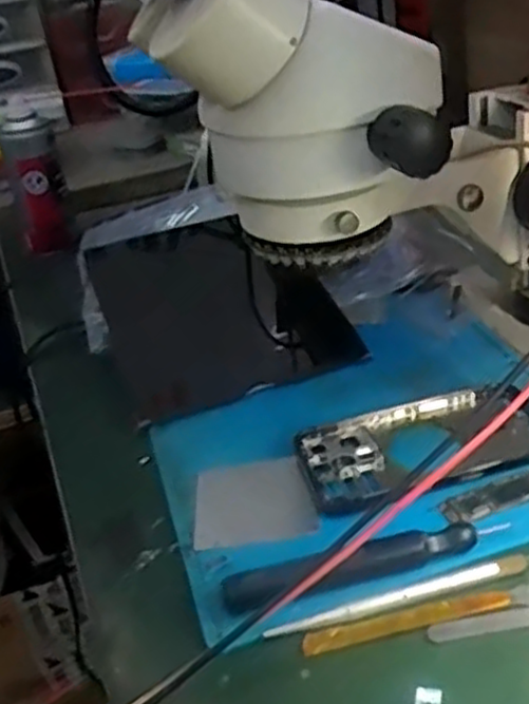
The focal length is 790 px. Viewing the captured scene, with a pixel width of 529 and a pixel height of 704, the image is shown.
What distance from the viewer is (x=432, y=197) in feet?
1.446

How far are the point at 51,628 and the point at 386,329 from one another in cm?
87.5

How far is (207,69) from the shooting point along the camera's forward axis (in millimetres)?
346

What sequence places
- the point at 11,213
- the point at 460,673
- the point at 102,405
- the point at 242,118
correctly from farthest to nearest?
the point at 11,213, the point at 102,405, the point at 242,118, the point at 460,673

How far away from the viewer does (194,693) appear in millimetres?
351

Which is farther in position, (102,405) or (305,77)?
(102,405)

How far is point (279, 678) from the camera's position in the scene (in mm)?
355

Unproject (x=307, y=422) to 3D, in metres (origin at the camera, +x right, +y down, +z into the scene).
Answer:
(0.027, 0.043, 0.487)

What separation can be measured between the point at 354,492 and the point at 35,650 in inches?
38.04

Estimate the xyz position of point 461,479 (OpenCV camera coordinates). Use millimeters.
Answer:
(108, 69, 430)

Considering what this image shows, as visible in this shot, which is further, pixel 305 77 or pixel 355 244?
pixel 355 244

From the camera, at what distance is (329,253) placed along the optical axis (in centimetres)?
42.8

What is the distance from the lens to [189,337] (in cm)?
75.3

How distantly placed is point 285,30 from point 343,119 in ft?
0.186

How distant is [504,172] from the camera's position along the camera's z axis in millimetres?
445

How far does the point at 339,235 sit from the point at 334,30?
0.109 m

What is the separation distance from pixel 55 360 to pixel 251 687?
0.355m

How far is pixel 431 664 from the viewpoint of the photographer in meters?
0.348

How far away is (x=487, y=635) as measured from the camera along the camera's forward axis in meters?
0.354

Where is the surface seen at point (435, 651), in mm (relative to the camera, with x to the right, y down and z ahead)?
(76, 132, 354)

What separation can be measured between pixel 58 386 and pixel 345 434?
0.939 ft

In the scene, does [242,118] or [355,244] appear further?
[355,244]

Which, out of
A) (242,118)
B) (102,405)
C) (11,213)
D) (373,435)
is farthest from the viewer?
(11,213)
